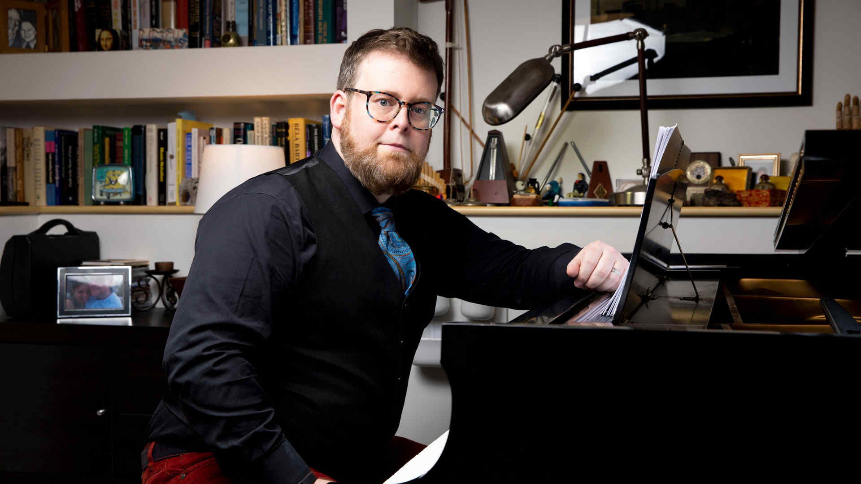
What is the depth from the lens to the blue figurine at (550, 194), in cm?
250.6
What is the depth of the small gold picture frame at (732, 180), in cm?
234.8
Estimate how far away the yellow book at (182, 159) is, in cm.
259.6
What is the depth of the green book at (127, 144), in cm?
265.6
